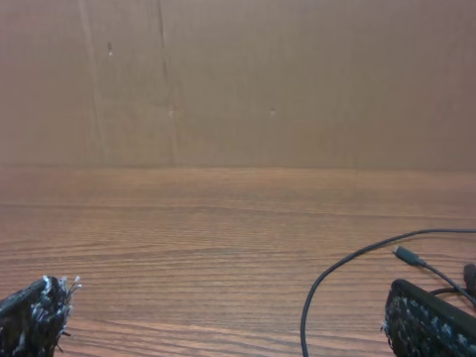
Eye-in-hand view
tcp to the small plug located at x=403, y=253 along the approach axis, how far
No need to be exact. 24 centimetres
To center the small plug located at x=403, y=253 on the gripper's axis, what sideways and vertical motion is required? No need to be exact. right 21 centimetres, down 17 centimetres
